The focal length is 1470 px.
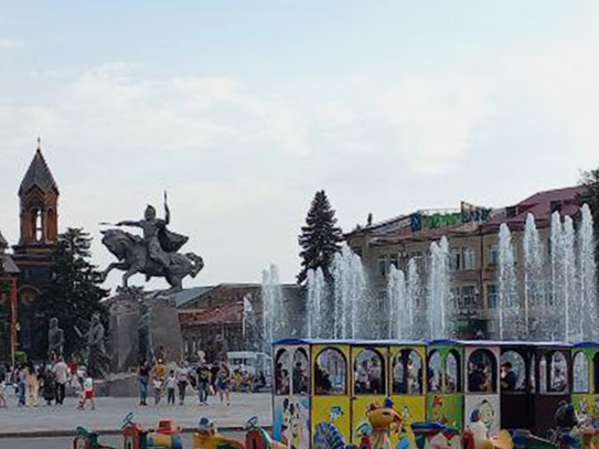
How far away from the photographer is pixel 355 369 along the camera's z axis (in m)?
21.9

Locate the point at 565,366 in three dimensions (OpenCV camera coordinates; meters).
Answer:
(4.25, 2.28, 23.56)

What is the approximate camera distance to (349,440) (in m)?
21.5

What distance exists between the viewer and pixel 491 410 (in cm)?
2310

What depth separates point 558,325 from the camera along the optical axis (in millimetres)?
77563

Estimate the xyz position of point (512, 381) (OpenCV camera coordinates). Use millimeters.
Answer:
(3409, 2517, 23578)

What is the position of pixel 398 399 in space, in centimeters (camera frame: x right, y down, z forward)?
(150, 266, 2222)

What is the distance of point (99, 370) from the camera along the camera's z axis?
6442 cm

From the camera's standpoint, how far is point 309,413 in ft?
70.3

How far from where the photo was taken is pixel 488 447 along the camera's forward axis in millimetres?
20152

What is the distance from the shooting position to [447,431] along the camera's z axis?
65.4 feet

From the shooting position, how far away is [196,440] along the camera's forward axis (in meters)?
18.3
